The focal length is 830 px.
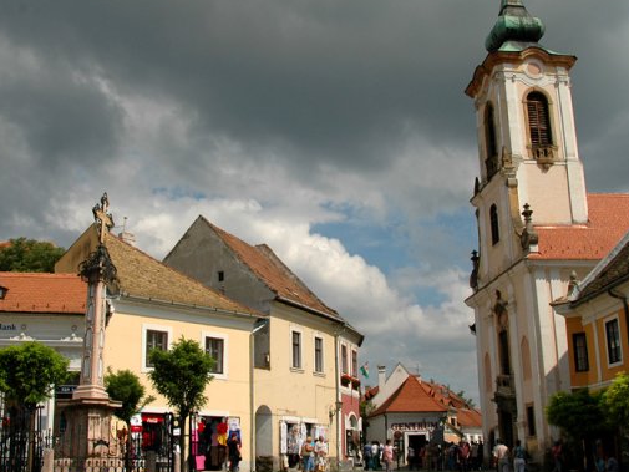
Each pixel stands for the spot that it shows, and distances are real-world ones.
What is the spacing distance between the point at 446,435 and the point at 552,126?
100ft

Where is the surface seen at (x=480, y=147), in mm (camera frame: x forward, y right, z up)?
(45478, 9029, 4820)

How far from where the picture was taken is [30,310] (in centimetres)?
2918

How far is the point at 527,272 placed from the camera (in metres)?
37.4

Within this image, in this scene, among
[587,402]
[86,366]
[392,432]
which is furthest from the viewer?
[392,432]

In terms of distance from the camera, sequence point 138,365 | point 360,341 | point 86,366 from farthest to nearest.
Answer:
point 360,341, point 138,365, point 86,366

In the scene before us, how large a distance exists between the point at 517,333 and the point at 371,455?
8858 millimetres

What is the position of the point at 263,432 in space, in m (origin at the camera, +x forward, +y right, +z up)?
(34.43, -2.11, -8.12)

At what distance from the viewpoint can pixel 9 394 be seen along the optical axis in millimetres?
19266

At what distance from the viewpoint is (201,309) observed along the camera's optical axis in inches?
1294

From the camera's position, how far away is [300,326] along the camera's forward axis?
3855 cm

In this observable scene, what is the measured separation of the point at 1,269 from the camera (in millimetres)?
43867

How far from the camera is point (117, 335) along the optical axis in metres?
30.1

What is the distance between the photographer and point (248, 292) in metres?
36.9

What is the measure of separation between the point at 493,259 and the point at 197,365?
25.6m

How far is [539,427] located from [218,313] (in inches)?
571

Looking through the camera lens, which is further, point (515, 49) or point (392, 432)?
point (392, 432)

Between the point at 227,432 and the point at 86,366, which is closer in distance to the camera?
the point at 86,366

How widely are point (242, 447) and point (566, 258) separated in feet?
53.8

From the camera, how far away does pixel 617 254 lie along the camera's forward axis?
1193 inches

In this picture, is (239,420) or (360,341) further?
(360,341)

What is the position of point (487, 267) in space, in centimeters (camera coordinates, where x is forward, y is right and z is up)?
(4351, 902, -162)

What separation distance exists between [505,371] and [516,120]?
1250 cm
